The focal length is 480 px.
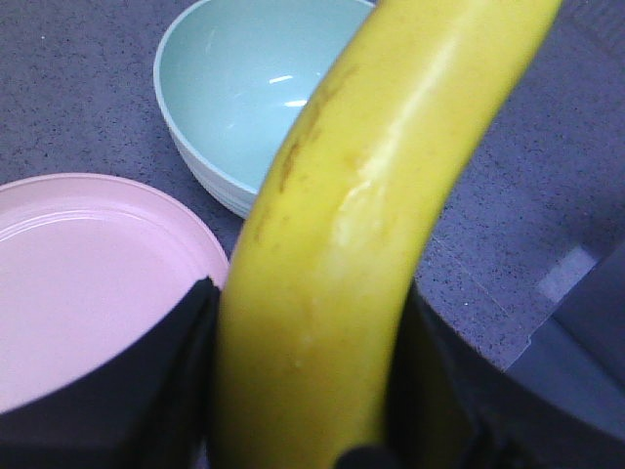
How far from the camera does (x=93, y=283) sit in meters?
0.304

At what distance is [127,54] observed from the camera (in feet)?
1.394

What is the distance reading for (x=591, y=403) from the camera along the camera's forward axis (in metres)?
0.332

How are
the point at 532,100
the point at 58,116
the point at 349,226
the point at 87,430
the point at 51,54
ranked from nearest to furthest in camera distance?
the point at 87,430 → the point at 349,226 → the point at 58,116 → the point at 51,54 → the point at 532,100

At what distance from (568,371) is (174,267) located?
284mm

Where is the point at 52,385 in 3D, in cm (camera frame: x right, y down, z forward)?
(-14.6, 9.7, 27.0)

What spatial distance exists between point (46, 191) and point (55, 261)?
4.6 centimetres

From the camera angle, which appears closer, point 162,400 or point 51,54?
point 162,400

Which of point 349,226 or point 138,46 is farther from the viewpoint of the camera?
point 138,46

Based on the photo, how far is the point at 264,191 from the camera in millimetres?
104

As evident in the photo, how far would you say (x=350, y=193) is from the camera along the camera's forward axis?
9.4cm

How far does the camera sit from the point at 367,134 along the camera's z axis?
9.6 cm

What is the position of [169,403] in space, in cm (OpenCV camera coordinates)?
(-2.4, 3.1, 8.0)

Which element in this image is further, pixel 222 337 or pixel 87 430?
pixel 222 337

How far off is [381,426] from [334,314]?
2.9 cm

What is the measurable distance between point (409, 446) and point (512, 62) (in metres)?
0.082

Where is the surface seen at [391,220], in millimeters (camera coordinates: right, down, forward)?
(16, 1, 95)

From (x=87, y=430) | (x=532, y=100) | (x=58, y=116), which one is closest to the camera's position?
(x=87, y=430)

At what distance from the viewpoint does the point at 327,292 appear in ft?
0.305

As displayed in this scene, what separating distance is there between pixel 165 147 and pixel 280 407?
31.8 centimetres

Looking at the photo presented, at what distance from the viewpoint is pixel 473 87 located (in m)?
0.100

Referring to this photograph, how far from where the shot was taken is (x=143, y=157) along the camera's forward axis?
36.9cm

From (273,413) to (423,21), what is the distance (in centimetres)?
8.5
